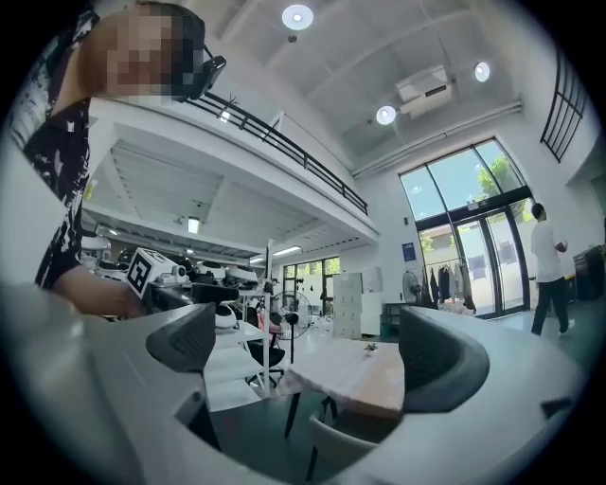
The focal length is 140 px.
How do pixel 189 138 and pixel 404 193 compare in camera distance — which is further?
pixel 404 193

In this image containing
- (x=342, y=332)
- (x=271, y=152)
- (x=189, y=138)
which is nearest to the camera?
(x=189, y=138)

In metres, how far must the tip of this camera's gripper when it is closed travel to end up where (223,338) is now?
1.38

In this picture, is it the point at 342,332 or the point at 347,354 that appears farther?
the point at 342,332

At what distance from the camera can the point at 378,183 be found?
433.4cm

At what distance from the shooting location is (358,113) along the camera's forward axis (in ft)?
10.66

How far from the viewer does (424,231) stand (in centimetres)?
321.4

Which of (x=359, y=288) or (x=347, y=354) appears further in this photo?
(x=359, y=288)

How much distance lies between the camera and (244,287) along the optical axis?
1.24 metres

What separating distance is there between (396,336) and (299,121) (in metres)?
5.89

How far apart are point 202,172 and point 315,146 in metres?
3.04

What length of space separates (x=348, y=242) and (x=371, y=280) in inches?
59.69

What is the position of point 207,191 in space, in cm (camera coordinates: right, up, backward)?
(-162.0, 81.7, -210.0)

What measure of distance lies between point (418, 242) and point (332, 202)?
2673 mm

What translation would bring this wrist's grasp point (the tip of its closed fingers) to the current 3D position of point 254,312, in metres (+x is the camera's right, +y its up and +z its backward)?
(-0.826, -1.177, -2.105)

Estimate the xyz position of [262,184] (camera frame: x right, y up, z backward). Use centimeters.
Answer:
(-51.7, 71.2, -172.3)

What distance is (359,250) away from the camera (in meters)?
4.29

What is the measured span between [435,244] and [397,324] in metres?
2.26

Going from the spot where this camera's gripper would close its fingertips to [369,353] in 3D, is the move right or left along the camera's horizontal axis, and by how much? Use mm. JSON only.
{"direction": "right", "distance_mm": 436}

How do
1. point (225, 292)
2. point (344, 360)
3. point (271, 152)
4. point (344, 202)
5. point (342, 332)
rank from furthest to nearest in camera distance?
point (342, 332) → point (344, 202) → point (271, 152) → point (344, 360) → point (225, 292)

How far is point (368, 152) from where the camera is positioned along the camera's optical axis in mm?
4472

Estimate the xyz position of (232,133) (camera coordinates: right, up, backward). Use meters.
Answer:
(-0.835, 1.261, -1.353)

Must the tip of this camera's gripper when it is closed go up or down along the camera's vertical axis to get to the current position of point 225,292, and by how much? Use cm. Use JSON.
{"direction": "down", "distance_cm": 6.2}

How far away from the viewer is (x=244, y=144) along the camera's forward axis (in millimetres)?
1459

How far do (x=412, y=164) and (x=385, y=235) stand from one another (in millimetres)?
2493

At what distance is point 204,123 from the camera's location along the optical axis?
1.12 meters

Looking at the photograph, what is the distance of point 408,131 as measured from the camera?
3.29 meters
